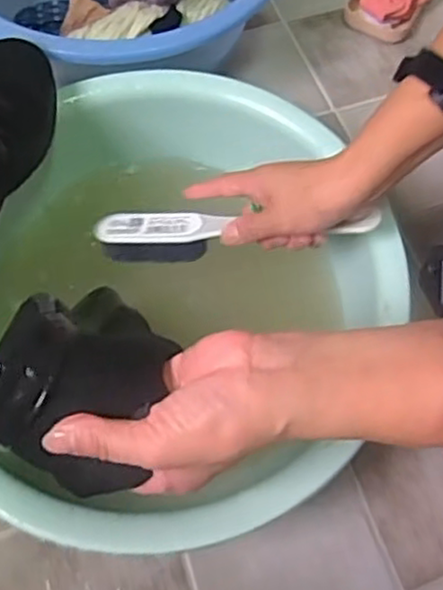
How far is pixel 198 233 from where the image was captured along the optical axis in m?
0.55

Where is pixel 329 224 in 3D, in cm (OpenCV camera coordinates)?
(7.9, -5.3, 50.2)

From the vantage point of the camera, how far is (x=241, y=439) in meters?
0.35

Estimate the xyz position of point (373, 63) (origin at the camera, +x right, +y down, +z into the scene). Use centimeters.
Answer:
(18.7, -28.3, 80.3)

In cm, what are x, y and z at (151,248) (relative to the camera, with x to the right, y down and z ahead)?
(-5.6, -3.9, 56.0)

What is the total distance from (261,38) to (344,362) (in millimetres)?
582

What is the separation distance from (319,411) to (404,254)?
23.4 centimetres

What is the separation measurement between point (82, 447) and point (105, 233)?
0.765 feet

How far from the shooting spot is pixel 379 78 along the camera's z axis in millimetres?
793

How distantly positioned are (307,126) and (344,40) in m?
0.27

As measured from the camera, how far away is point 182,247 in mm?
558

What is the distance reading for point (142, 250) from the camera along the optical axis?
56.0 centimetres

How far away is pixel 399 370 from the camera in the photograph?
0.36 m

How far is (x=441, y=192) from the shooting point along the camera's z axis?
722 millimetres

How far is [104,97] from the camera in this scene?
2.029 feet

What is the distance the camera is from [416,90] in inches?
17.53

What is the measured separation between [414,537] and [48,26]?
61.5 centimetres

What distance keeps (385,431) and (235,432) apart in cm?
7.5
